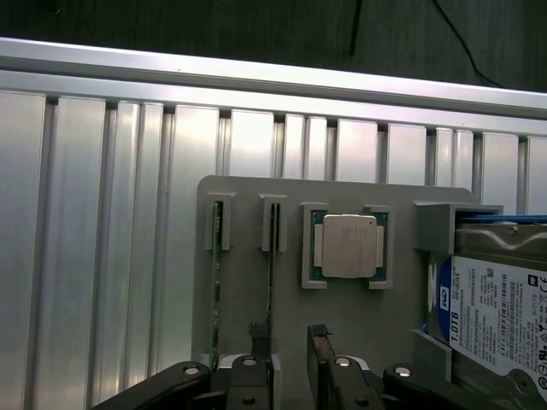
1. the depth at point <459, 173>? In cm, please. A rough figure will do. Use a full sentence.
Relative to the camera, point <459, 173> sits at a depth of 26cm.
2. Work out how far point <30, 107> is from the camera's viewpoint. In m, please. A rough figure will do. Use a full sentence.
Point <30, 107> has a depth from the camera of 0.23m.
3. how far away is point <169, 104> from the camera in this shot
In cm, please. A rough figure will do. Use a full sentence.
The camera sees point <169, 104> at a depth of 24cm.
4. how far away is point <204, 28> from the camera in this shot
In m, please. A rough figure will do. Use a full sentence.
Point <204, 28> has a depth from the camera of 1.09m.
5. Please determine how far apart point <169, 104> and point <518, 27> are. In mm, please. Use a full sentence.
The distance from point <169, 104> to point <518, 27> is 1545mm.
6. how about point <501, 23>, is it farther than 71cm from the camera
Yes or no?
Yes.
